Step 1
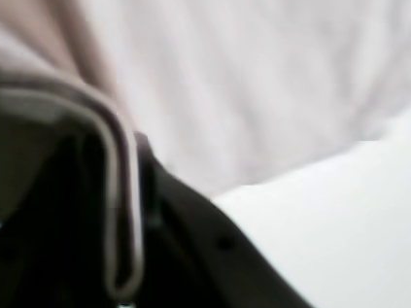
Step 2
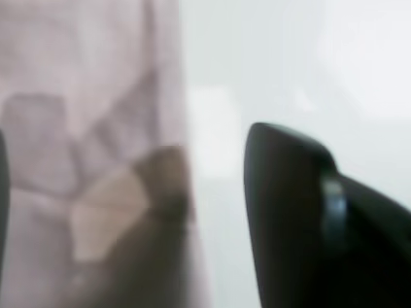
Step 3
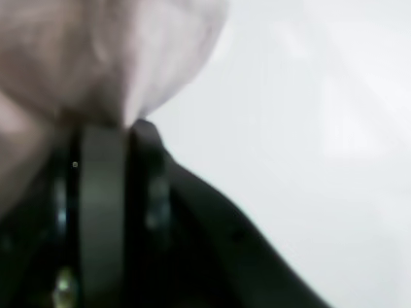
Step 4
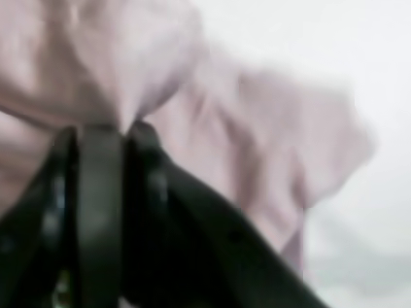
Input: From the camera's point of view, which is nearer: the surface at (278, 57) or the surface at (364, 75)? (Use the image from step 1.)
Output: the surface at (278, 57)
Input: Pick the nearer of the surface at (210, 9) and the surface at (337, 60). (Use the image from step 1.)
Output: the surface at (210, 9)
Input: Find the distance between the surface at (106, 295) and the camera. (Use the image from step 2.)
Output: 134 millimetres
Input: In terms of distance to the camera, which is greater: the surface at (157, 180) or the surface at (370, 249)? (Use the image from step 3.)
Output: the surface at (370, 249)
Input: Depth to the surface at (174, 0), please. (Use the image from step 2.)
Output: 141 millimetres
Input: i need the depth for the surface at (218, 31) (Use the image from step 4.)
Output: 234 millimetres
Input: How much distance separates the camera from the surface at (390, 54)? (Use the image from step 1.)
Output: 266 millimetres
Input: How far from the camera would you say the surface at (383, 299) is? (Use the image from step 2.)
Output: 75 millimetres
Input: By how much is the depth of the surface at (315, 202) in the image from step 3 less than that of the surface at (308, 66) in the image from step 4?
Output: 43 millimetres
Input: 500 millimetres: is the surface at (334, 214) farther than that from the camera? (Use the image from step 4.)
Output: no
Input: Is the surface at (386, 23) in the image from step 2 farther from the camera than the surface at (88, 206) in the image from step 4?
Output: yes
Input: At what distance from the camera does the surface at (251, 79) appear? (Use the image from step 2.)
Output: 144 millimetres
